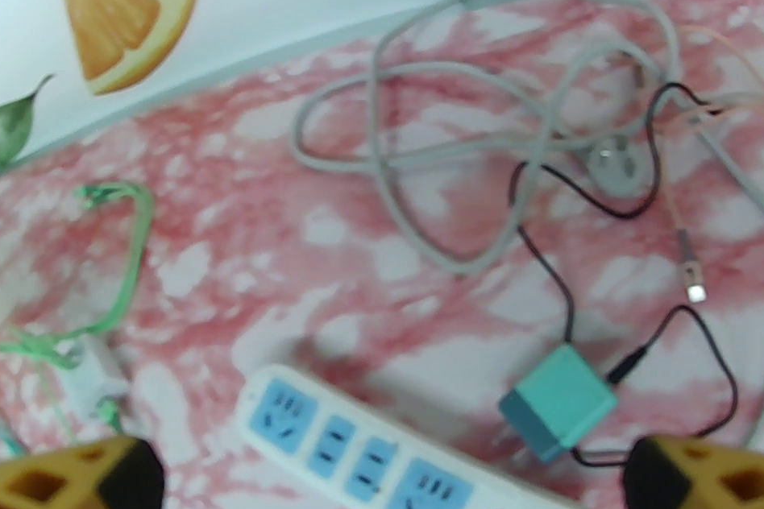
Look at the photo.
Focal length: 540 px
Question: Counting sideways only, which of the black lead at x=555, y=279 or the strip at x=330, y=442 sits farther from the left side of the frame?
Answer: the black lead

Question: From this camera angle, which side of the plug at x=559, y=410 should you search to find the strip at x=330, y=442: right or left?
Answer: left

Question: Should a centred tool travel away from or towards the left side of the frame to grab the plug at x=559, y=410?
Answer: away from

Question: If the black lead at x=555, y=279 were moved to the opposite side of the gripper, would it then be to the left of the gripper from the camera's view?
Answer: yes

